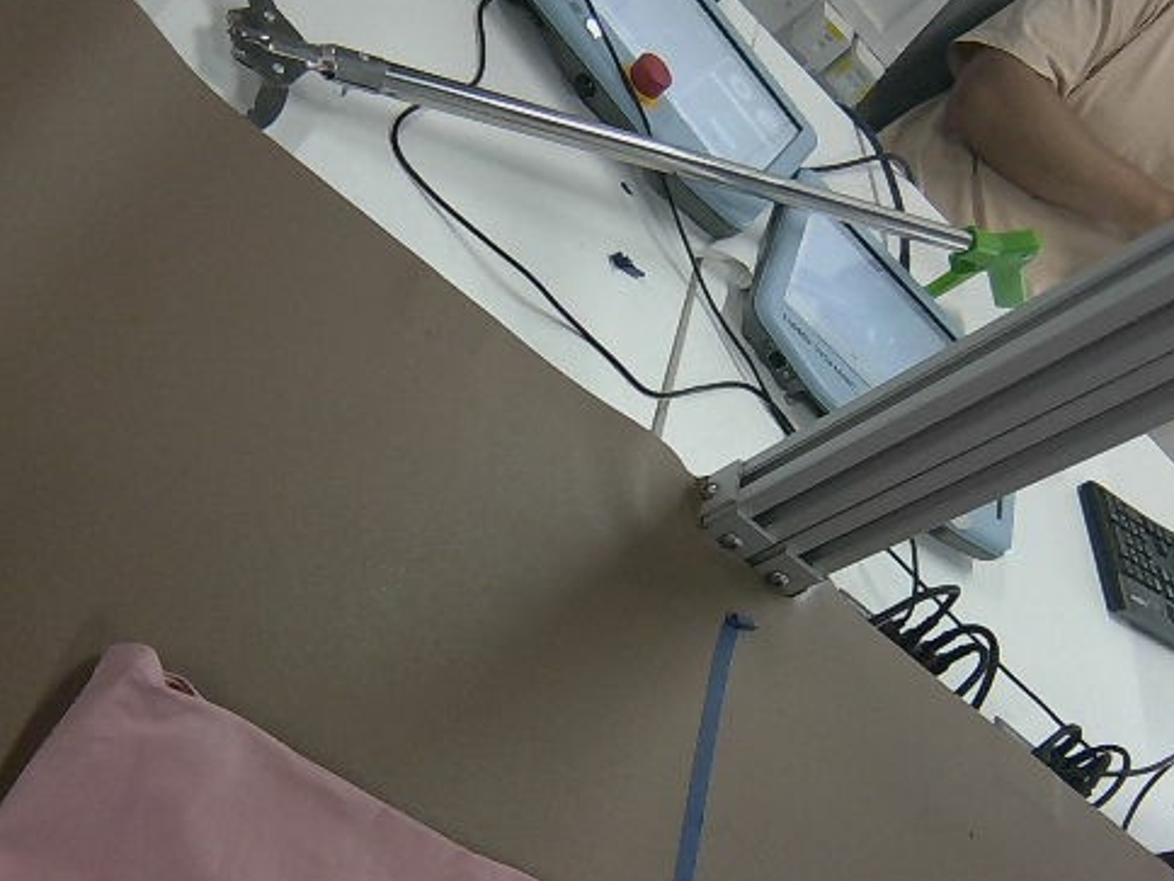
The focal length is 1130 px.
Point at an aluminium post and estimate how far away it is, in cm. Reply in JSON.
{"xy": [981, 404], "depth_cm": 43.5}
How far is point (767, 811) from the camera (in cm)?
48.3
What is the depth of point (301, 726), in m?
0.358
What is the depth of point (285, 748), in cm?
35.0
